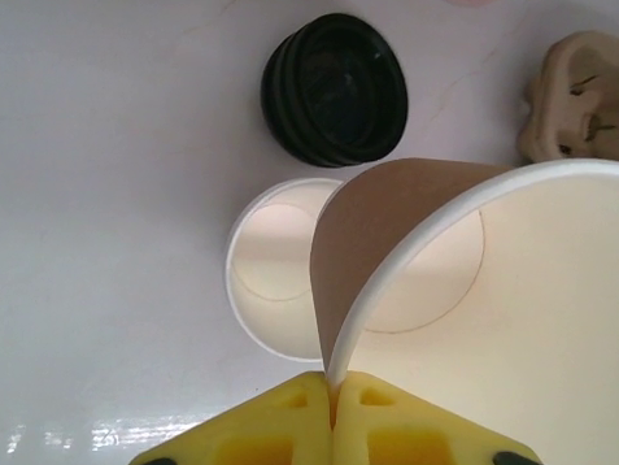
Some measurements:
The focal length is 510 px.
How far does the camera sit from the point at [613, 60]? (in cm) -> 34.0 centimeters
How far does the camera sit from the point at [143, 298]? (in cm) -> 32.1 centimeters
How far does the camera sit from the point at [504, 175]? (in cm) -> 8.1 centimeters
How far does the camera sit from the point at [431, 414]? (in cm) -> 7.4 centimeters
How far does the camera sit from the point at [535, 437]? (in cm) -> 13.4 centimeters
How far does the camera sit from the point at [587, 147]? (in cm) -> 38.4 centimeters
